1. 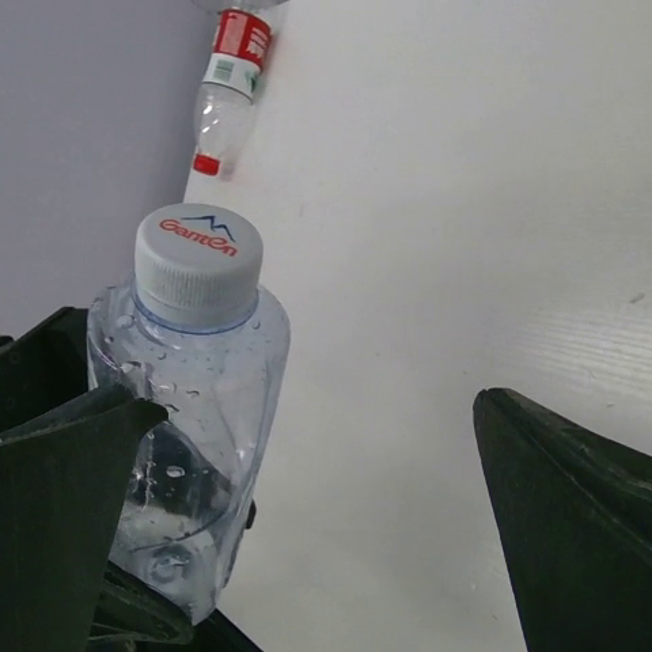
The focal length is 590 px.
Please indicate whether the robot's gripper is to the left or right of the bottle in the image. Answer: Right
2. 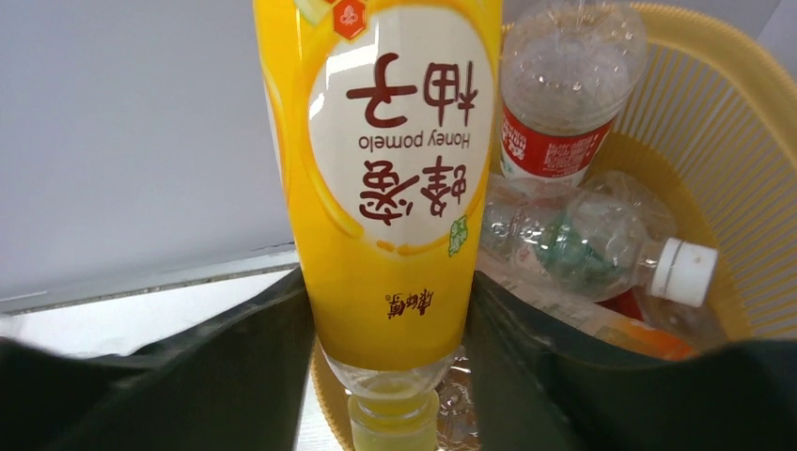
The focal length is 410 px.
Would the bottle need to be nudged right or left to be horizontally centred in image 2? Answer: Left
